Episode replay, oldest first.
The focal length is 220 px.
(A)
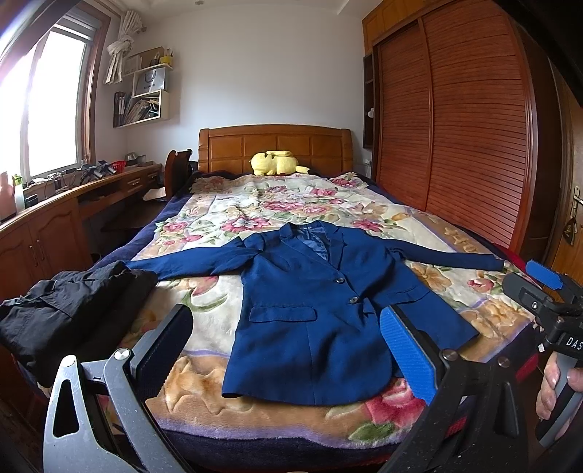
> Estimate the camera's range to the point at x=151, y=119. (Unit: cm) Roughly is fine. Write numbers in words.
one hundred fifty-one centimetres
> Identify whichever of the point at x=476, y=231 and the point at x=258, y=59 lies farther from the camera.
the point at x=258, y=59
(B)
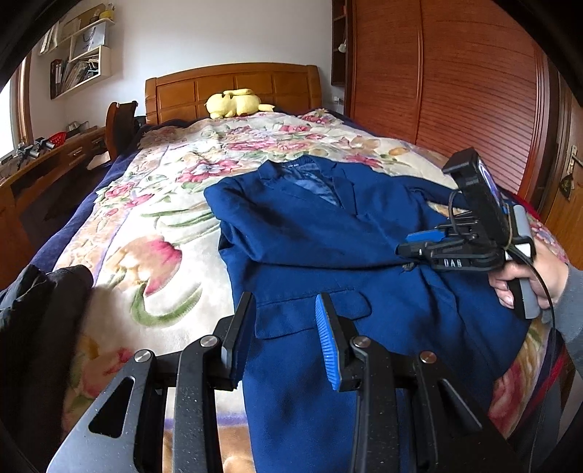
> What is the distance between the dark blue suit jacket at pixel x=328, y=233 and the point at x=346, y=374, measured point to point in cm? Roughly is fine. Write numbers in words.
twenty-nine centimetres
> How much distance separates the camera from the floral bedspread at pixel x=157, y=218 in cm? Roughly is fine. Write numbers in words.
forty-one centimetres
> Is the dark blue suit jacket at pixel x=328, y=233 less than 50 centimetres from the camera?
yes
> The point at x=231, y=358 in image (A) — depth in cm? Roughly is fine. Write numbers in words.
thirty centimetres
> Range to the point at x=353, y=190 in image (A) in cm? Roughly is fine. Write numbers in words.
one hundred fifty-three centimetres
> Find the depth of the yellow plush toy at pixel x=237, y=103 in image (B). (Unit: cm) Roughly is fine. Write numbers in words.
one hundred twenty-five centimetres
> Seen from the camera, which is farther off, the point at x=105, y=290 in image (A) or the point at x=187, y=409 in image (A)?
the point at x=105, y=290 in image (A)
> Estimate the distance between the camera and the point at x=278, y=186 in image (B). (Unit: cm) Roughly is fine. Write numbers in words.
fifty centimetres
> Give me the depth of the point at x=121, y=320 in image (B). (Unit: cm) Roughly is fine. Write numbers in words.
twenty-two centimetres
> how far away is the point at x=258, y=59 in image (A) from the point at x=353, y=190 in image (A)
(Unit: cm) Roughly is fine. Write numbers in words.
one hundred fifty-two centimetres
